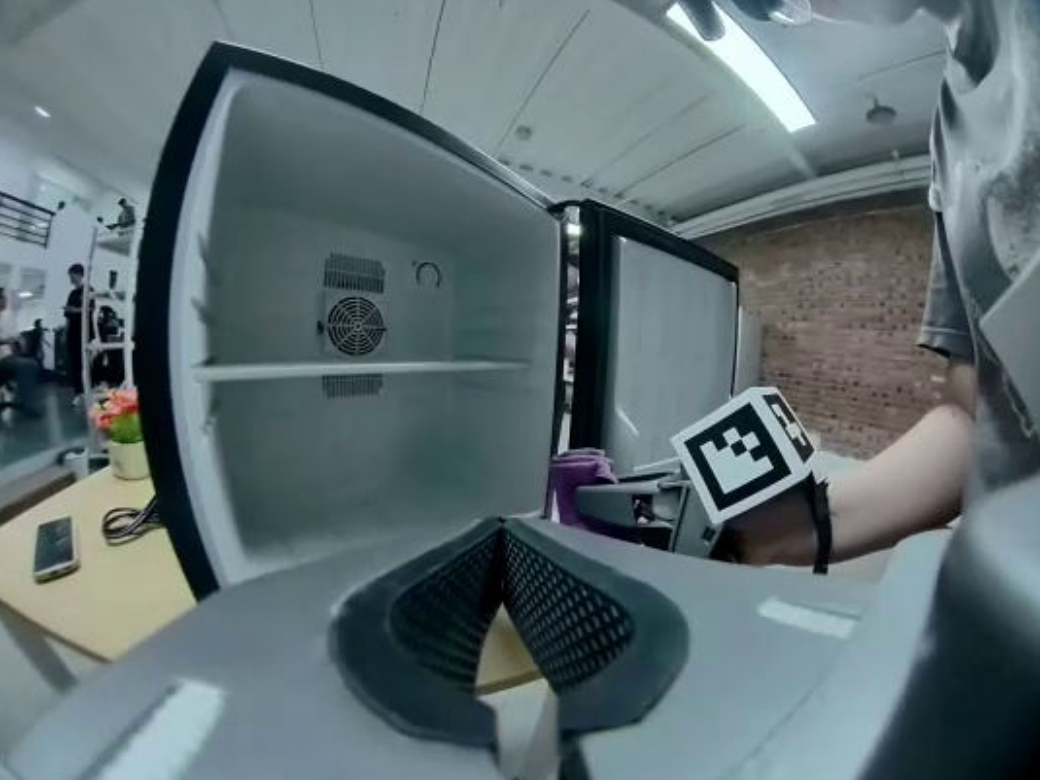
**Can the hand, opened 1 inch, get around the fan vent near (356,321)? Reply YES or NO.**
NO.

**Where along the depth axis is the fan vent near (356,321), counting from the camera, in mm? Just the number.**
377

